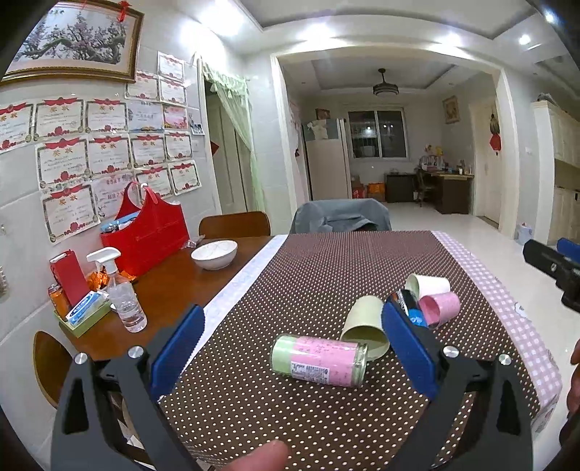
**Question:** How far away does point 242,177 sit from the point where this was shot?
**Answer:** 242.9 cm

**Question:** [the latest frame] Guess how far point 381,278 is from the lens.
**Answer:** 53.8 cm

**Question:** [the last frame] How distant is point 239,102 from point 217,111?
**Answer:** 33.6 cm

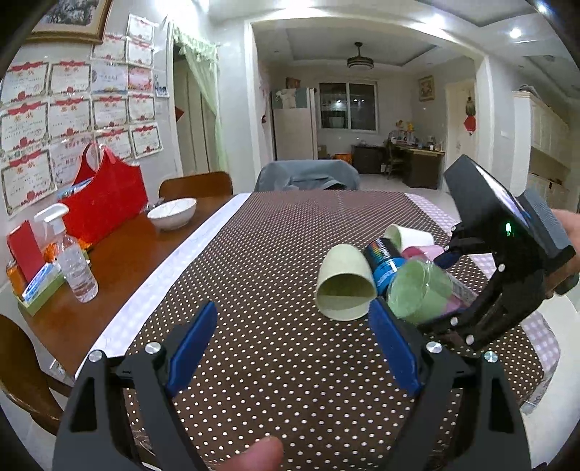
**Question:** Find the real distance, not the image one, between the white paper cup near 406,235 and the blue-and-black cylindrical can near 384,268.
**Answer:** 10.9 cm

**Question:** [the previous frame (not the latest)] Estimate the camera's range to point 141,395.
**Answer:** 4.4 cm

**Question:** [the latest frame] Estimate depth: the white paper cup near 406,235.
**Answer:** 35.3 cm

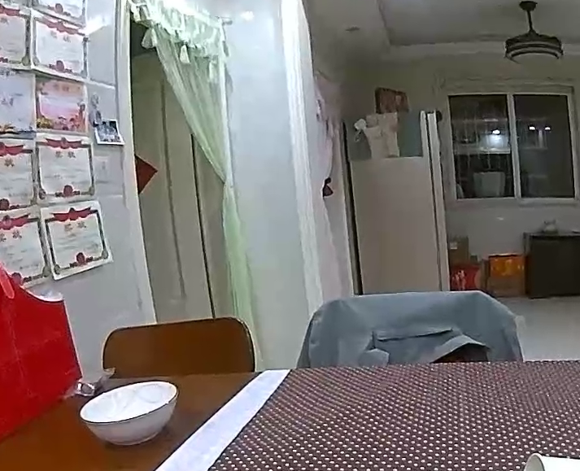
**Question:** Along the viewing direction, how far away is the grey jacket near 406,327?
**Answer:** 112.4 cm

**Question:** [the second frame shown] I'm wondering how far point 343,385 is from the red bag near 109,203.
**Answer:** 91.8 cm

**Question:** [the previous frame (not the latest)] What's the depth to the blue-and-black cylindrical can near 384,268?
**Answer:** 28.8 cm

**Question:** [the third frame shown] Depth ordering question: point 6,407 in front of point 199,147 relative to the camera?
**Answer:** yes

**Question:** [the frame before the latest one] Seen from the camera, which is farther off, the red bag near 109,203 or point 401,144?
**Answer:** point 401,144

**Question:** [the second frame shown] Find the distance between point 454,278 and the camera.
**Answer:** 18.7 cm

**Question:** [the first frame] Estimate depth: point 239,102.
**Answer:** 194.0 cm

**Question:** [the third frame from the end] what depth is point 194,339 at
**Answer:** 9.4 cm

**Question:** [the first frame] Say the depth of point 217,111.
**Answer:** 210.9 cm

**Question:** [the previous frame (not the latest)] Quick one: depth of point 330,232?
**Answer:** 51.1 cm

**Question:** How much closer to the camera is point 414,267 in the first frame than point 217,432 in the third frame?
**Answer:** 15.4 cm

